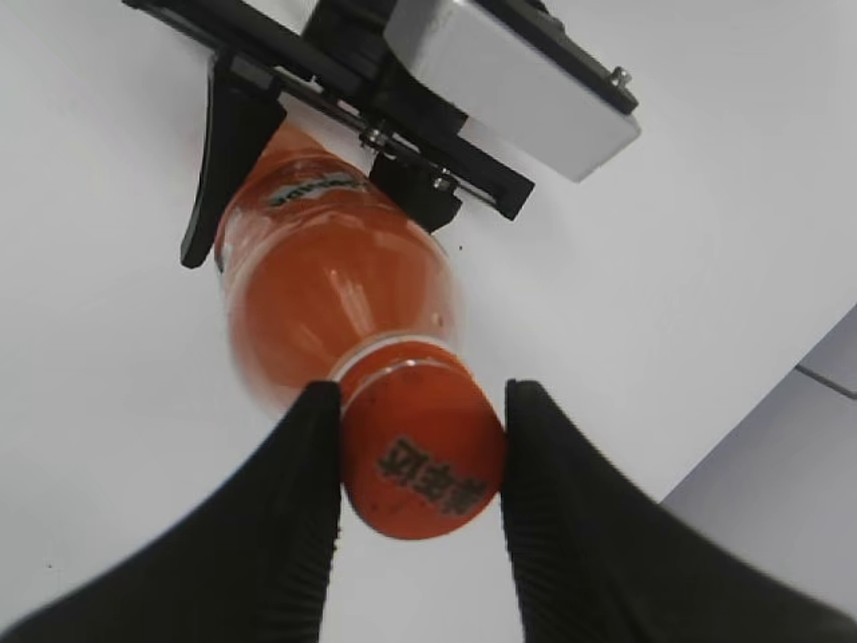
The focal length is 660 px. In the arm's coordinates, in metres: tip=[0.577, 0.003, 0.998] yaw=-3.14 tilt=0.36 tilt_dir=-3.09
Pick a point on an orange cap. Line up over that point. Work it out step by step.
Orange cap: pixel (422, 462)
Where the gripper would land: (425, 434)
Offset right in the picture ≈ -0.005 m
Offset up in the picture ≈ 0.004 m
Picture right, in the arm's axes = (cos(yaw), sin(yaw)) = (cos(-3.14), sin(-3.14)) = (-1.000, -0.002)
Picture up, in the arm's axes = (-sin(yaw), cos(yaw)) = (0.002, -1.000)
Move = offset right * picture right + offset up * picture up = -0.005 * (-1.000, -0.002) + 0.004 * (0.002, -1.000) = (0.005, -0.004) m
New position = tip + move = (0.577, 0.003) + (0.005, -0.004) = (0.582, -0.001) m
Length of the move = sqrt(0.005^2 + (-0.004)^2) = 0.006 m
Lined up before moving (within 0.02 m)? 0.006 < 0.02, so yes
